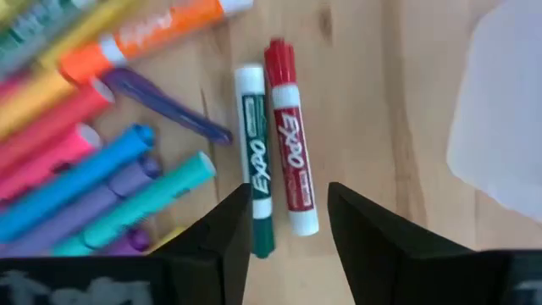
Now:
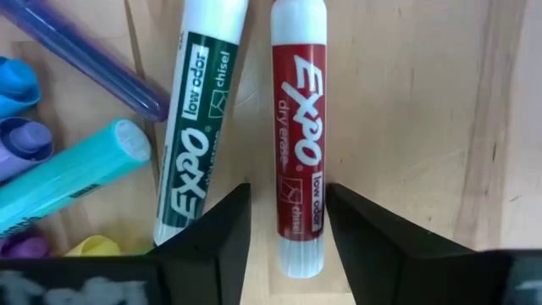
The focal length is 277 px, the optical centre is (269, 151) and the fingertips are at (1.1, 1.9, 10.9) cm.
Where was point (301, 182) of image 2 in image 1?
[294, 177]
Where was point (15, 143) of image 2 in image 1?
[146, 169]
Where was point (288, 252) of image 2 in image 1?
[293, 219]
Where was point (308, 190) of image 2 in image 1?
[298, 181]
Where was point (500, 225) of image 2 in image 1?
[422, 197]
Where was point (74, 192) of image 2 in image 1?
[175, 193]
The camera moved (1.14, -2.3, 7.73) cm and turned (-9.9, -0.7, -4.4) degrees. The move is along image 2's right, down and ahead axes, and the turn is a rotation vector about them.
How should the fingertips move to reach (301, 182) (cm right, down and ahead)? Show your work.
In image 1: (294, 177)
Lens distortion: small
With the camera's turn undone = (294, 177) rotated by (9.9, 0.7, 4.4) degrees = (297, 131)
Disparity in y = 131 − 182 = -51 px
Pixels from centre = 131 − 151 = -20 px
Depth = (focal length × move down − pixels from centre × move ahead) ÷ disparity = (277 × (-2.3) − (-20) × 7.73) ÷ (-51) = (-637.1 − (-154.6)) ÷ (-51) = -482.5 ÷ (-51) = 9.5 cm
Right of the camera = (x − centre x) × depth ÷ focal length = (301 − 269) × 9.5 ÷ 277 = 1.1 cm
Down from the camera = (y − centre y) × depth ÷ focal length = (182 − 151) × 9.5 ÷ 277 = 1.1 cm
From the fingertips = (right, down, depth) − fingertips = (1.1, 1.1, 9.5) − (1.1, 1.9, 10.9) = (0.0, -0.8, -1.4) cm
Is that point where the fingertips would close? maybe
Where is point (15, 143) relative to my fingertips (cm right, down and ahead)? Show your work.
In image 1: (146, 169)
Lens distortion: small
With the camera's turn undone = (146, 169) rotated by (9.9, 0.7, 4.4) degrees = (150, 112)
Disparity in x = 150 − 15 = 135 px
Pixels from centre = 150 − 269 = -119 px
Depth = (focal length × move right − pixels from centre × move ahead) ÷ disparity = (277 × 1.14 − (-119) × 7.73) ÷ 135 = (315.78 − (-919.87)) ÷ 135 = 1235.65 ÷ 135 = 9.2 cm
Right of the camera = (x − centre x) × depth ÷ focal length = (15 − 269) × 9.2 ÷ 277 = -8.4 cm
Down from the camera = (y − centre y) × depth ÷ focal length = (143 − 151) × 9.2 ÷ 277 = -0.3 cm
From the fingertips = (right, down, depth) − fingertips = (-8.4, -0.3, 9.2) − (1.1, 1.9, 10.9) = (-9.5, -2.2, -1.7) cm
Is that point where the fingertips would close? no
